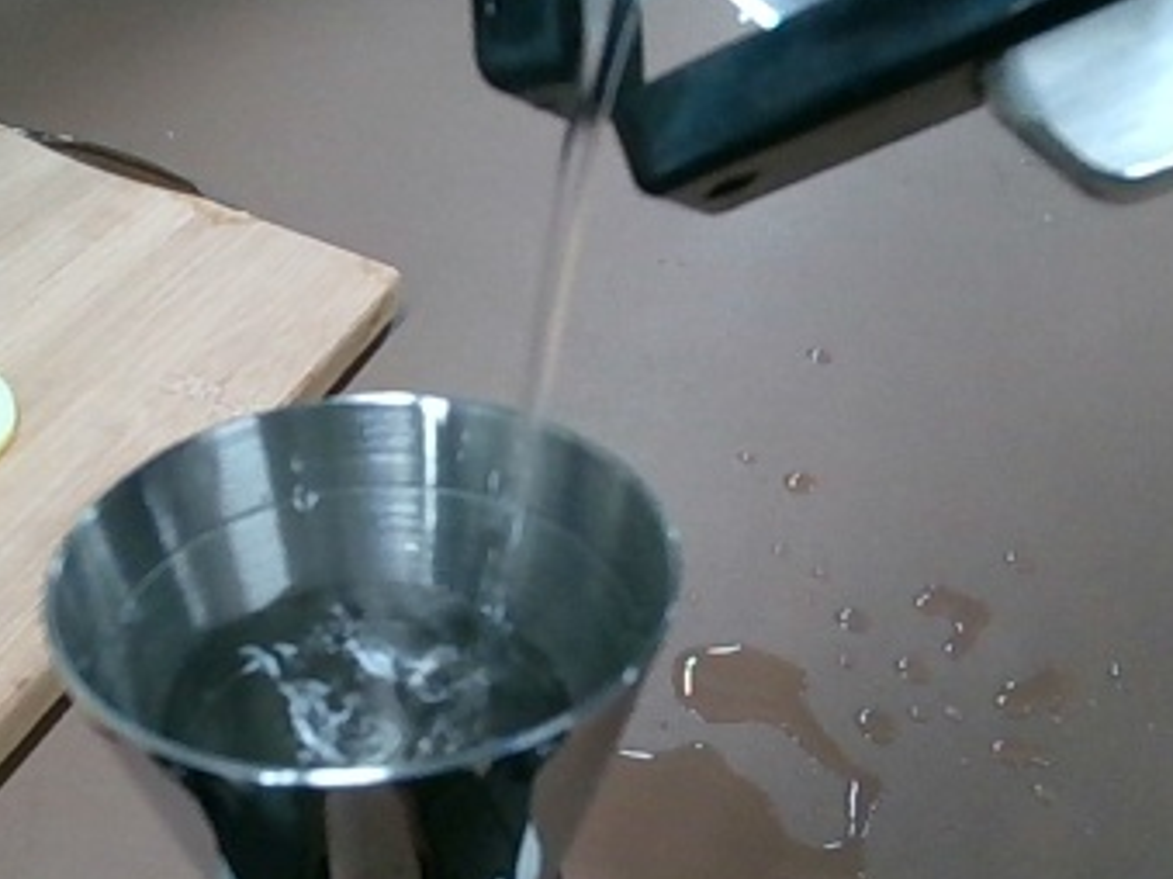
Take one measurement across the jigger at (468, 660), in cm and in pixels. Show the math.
Real size ≈ 4.5 cm
Endpoints: (194, 847), (666, 526)
Size in the image = √((666 - 194)² + (847 - 526)²) = 571 px
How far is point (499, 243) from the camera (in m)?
0.52
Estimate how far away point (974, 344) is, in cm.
53.0
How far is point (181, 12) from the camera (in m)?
0.62
